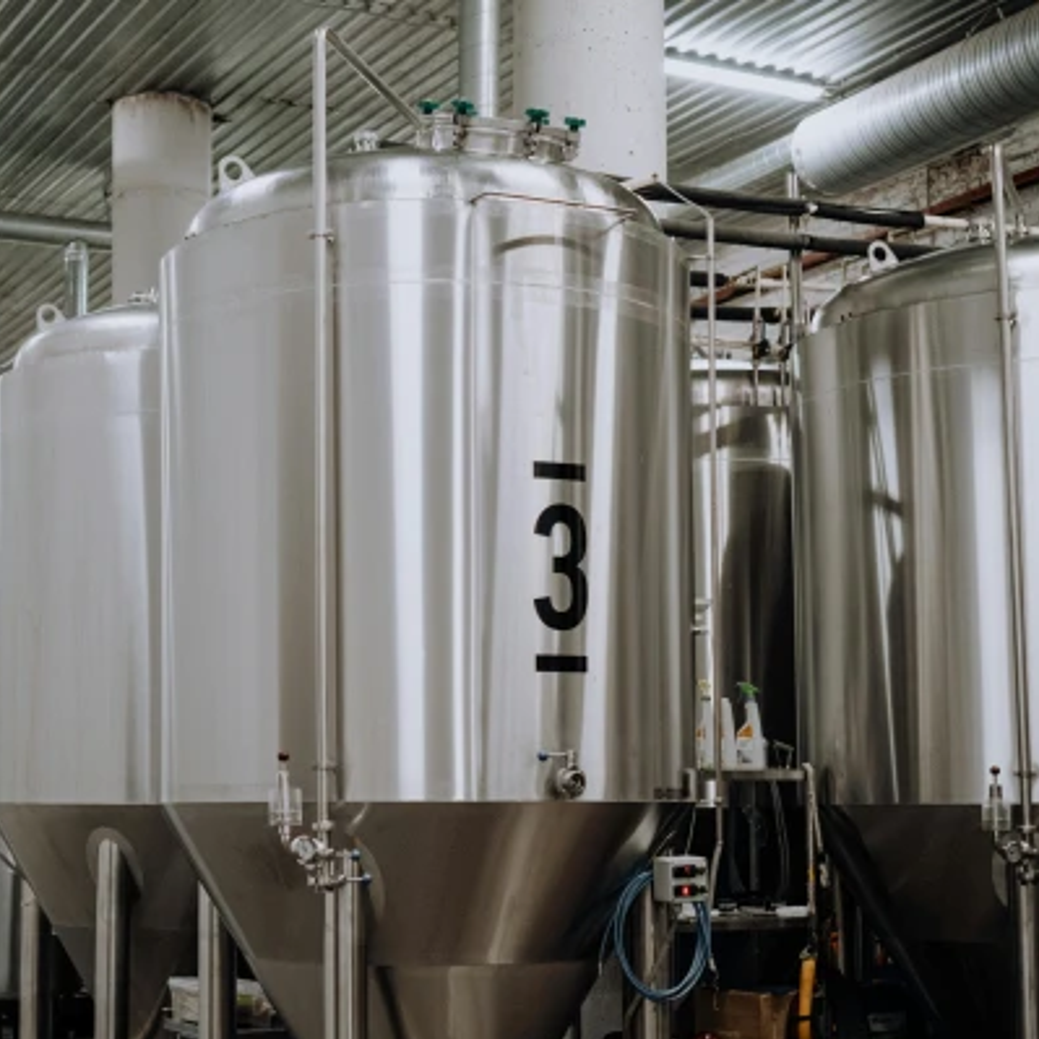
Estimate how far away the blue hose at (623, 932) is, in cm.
453.1
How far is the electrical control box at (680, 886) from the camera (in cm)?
452.0
